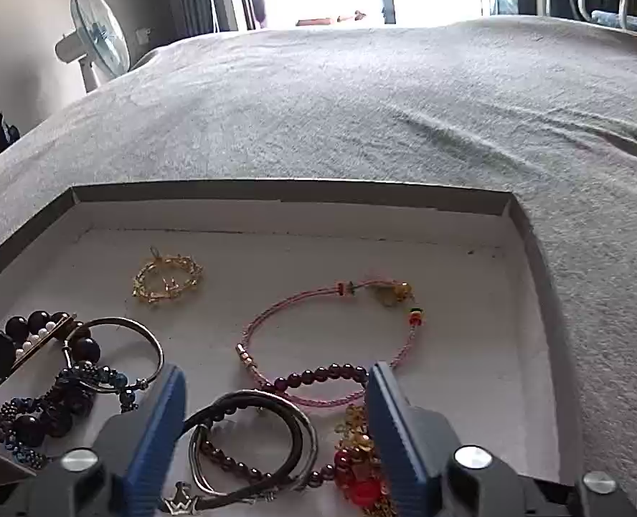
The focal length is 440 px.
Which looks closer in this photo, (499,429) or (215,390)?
(499,429)

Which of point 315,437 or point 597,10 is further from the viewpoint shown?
point 597,10

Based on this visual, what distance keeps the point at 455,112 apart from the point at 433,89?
0.269 ft

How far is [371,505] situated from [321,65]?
1.935 feet

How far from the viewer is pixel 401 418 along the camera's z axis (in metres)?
0.092

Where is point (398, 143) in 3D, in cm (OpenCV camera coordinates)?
(6.9, -9.8, 36.4)

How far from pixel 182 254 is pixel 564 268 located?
22.0 centimetres

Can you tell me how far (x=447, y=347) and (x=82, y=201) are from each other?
25.5cm

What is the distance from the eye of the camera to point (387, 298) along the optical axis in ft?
0.694

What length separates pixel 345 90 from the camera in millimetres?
486

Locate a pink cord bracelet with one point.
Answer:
(335, 333)

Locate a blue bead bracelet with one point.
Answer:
(62,401)

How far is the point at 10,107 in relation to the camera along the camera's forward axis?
1310mm

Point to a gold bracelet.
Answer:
(168,277)

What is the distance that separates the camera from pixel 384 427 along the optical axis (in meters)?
0.098

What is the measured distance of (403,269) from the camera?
0.743 ft

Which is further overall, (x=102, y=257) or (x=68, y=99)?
(x=68, y=99)

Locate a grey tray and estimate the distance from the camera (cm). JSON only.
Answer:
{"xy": [536, 257], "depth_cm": 18.1}

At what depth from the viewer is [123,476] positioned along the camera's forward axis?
0.227 feet

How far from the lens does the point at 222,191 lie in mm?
257

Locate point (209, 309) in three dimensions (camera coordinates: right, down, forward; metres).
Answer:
(-0.054, 0.026, 0.216)

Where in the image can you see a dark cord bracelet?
(256, 444)
